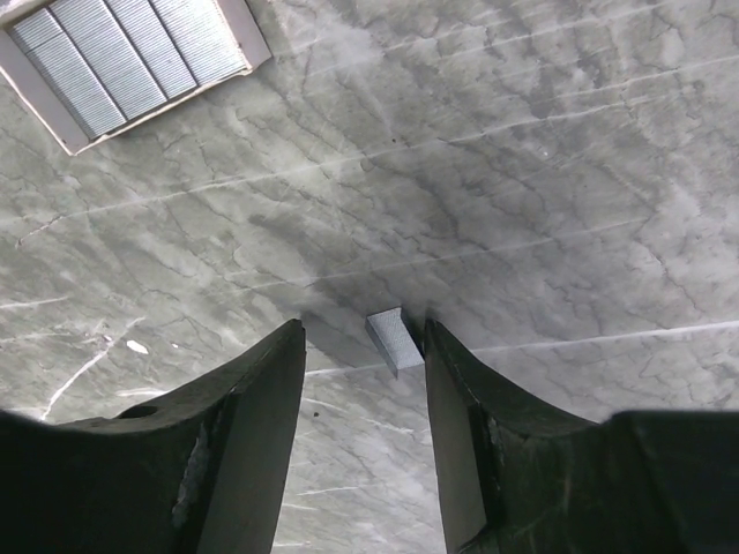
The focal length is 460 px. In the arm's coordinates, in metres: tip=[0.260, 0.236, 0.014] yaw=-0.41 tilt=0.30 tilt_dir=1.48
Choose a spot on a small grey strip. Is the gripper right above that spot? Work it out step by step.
Small grey strip: pixel (395, 338)
Where the gripper would land: (362, 325)
Gap right in the picture ~ 0.011 m
Gap up in the picture ~ -0.005 m
Picture right, in the arm's axes = (cos(yaw), sin(yaw)) = (cos(-0.41), sin(-0.41)) = (0.917, -0.399)
Picture up, in the arm's axes = (-sin(yaw), cos(yaw)) = (0.399, 0.917)
Move = gap right * picture right + gap up * picture up = 0.011 * (0.917, -0.399) + (-0.005) * (0.399, 0.917) = (0.008, -0.009) m
New position = tip + move = (0.260, 0.236) + (0.008, -0.009) = (0.268, 0.227) m
Distance to move = sqrt(0.008**2 + (-0.009)**2) = 0.012 m
Lined up (within 0.02 m)? 0.012 < 0.02, so yes
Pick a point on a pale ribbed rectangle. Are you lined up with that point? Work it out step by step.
Pale ribbed rectangle: pixel (126, 51)
Where the gripper would land: (362, 325)
Gap right in the picture ~ -0.050 m
Gap up in the picture ~ 0.084 m
Picture right, in the arm's axes = (cos(yaw), sin(yaw)) = (cos(-0.41), sin(-0.41)) = (0.917, -0.399)
Picture up, in the arm's axes = (-sin(yaw), cos(yaw)) = (0.399, 0.917)
Move = gap right * picture right + gap up * picture up = -0.050 * (0.917, -0.399) + 0.084 * (0.399, 0.917) = (-0.012, 0.097) m
New position = tip + move = (0.260, 0.236) + (-0.012, 0.097) = (0.248, 0.333) m
Distance to move = sqrt((-0.012)**2 + 0.097**2) = 0.098 m
Lined up (within 0.02 m)? 0.098 >= 0.02, so no
